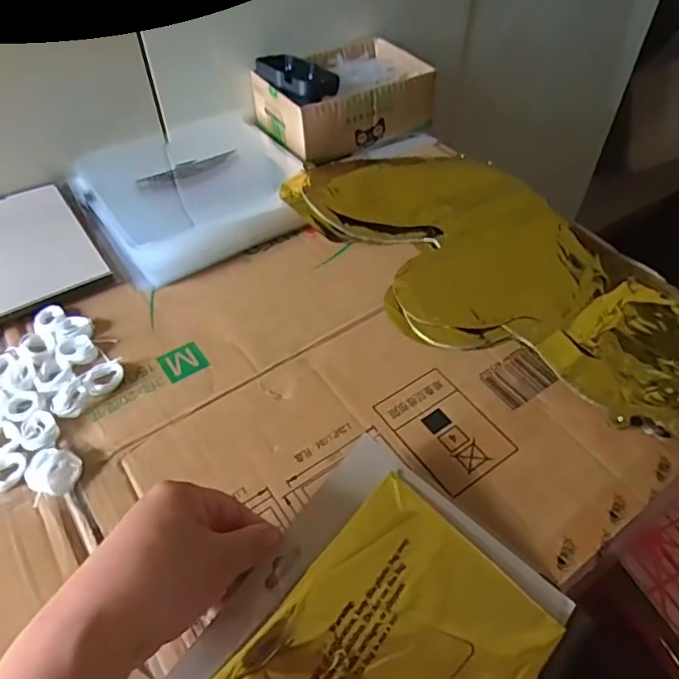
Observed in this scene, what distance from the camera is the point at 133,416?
0.424 m

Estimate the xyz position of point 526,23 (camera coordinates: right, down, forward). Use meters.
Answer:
(0.527, -0.891, 1.571)

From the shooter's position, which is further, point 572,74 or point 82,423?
point 572,74

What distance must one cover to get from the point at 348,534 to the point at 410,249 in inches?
12.01

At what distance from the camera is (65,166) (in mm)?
631

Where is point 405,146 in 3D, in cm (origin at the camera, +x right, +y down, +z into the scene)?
(8.1, -23.8, 68.8)

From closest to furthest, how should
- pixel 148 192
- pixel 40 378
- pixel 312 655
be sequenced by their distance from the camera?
pixel 312 655 < pixel 40 378 < pixel 148 192

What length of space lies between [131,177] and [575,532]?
54.2cm

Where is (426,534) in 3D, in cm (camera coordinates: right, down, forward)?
(5.3, 11.9, 33.9)

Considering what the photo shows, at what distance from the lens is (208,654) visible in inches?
11.58

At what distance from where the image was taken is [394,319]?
0.484m

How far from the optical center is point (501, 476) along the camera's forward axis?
0.393 m

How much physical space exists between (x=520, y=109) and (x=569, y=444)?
1526 millimetres

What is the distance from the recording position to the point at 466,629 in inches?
12.53

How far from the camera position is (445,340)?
467 millimetres

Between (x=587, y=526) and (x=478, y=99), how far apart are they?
2.542ft

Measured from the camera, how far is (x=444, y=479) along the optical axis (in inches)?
15.31

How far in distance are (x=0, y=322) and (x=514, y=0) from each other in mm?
1616

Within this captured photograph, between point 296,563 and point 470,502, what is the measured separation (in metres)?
0.129

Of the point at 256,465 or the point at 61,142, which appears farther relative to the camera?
the point at 61,142

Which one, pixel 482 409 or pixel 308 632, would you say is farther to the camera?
pixel 482 409

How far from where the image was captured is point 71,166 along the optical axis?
628 mm

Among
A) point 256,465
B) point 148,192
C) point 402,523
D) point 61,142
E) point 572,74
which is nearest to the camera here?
point 402,523
